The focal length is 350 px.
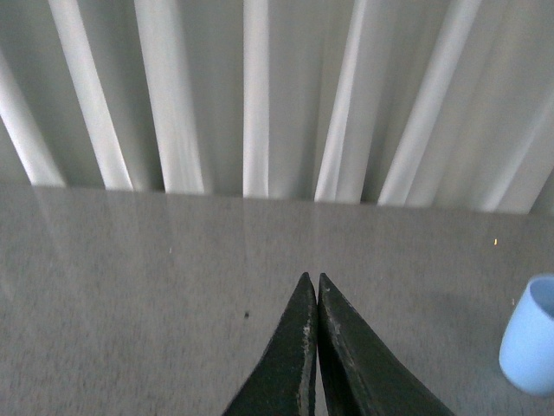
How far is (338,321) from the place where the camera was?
7.7 centimetres

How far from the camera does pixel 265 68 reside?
1.671 ft

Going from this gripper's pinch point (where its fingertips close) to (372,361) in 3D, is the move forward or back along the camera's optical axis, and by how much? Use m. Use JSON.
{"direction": "back", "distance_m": 0.036}

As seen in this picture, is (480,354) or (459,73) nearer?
(480,354)

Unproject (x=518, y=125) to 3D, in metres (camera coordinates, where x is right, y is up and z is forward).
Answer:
(0.398, 0.145, 0.565)

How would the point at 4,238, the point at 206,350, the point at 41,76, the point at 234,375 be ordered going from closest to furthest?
the point at 234,375
the point at 206,350
the point at 4,238
the point at 41,76

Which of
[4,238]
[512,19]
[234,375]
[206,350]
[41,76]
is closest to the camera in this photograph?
[234,375]

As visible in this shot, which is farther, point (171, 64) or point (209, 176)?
point (209, 176)

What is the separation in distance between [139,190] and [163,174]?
6.3 cm

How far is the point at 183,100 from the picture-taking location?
55.2 centimetres

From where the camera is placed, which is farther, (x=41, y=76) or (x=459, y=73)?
(x=41, y=76)

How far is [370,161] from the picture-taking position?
2.071 ft

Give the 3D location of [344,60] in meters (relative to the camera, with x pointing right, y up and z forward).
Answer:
(0.099, 0.222, 0.500)

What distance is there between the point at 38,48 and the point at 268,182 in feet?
1.433

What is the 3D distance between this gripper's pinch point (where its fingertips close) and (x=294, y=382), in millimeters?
42

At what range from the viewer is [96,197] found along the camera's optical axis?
25.61 inches

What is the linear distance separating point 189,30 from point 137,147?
0.236 meters

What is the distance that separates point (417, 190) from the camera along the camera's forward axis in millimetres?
639

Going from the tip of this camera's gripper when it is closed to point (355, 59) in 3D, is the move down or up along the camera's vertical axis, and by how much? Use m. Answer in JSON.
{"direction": "up", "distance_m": 0.239}

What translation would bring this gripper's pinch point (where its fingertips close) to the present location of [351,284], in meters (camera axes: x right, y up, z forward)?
(0.093, -0.077, 0.372)

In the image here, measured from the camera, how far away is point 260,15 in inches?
18.48

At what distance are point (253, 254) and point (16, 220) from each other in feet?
1.354

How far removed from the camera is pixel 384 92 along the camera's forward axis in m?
0.547

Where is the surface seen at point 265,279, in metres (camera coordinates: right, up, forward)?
(-0.016, -0.091, 0.475)

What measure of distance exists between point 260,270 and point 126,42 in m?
0.417

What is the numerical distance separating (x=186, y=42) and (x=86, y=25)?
14.1 centimetres

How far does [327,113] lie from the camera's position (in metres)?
0.588
